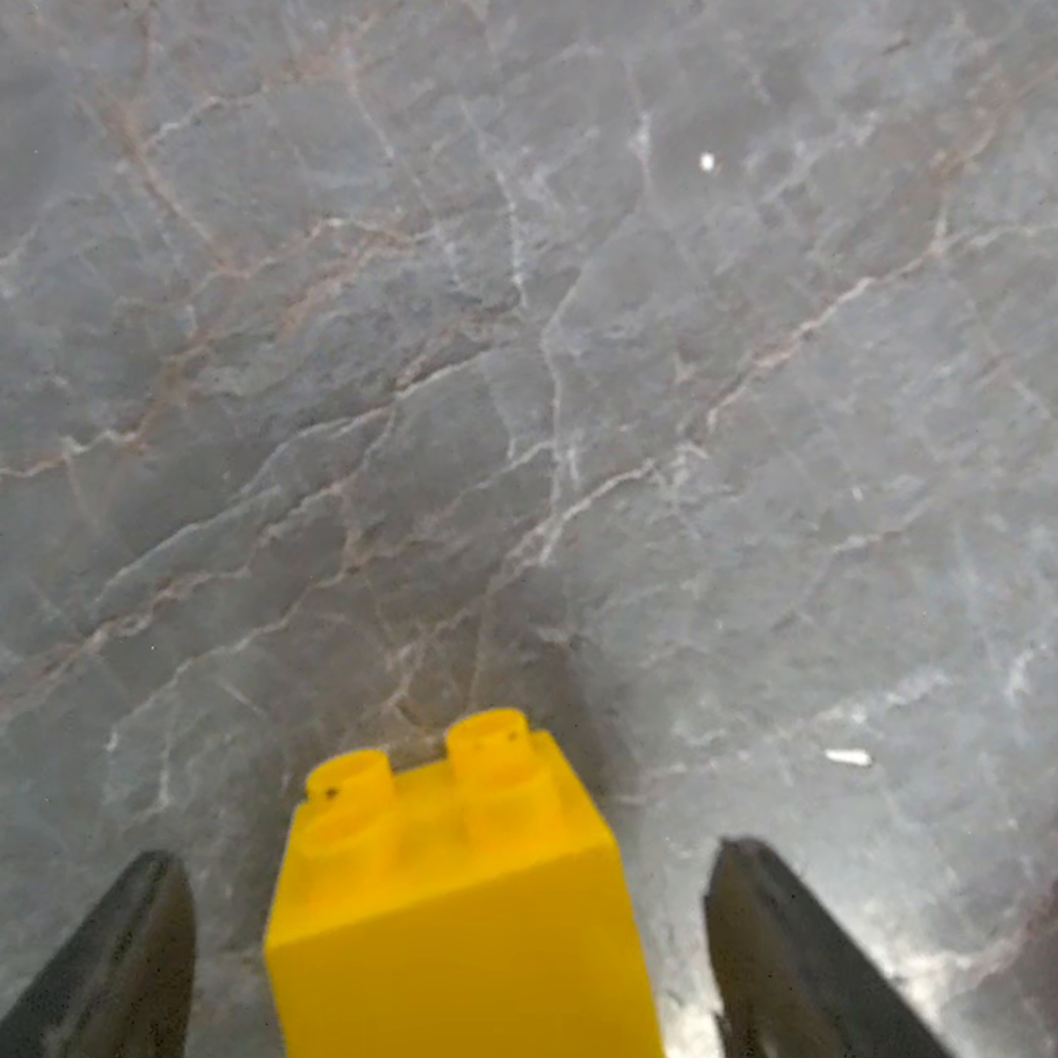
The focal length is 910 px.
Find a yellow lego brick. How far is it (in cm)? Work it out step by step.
Location: (457, 962)
Edge pixels: (282, 1031), (642, 948)
Apparent size = √((642 - 282)² + (1031 - 948)²) = 369 px
Physical size ≈ 3.2 cm
Depth = focal length · physical size / apparent size = 910 · 3.2 / 369 = 7.9 cm
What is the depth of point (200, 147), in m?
0.111
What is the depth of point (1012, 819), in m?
0.115
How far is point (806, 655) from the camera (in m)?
0.114
